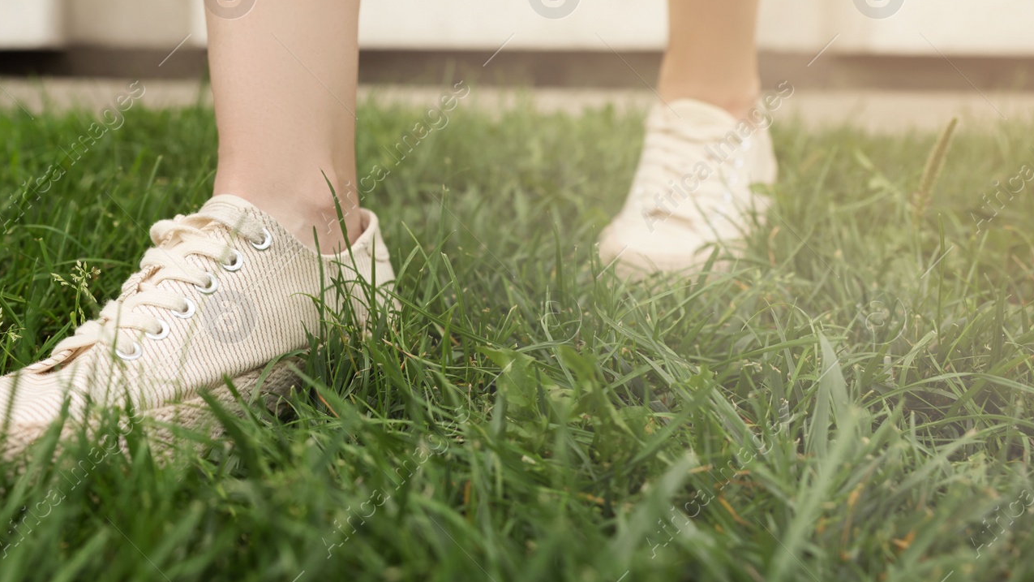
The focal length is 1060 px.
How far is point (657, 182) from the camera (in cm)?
70.9
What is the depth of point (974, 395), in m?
0.47
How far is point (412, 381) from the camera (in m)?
0.49
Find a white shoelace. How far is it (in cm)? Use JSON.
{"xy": [160, 273], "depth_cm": 49.3}
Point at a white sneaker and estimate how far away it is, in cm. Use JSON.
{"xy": [178, 332], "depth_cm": 47.0}
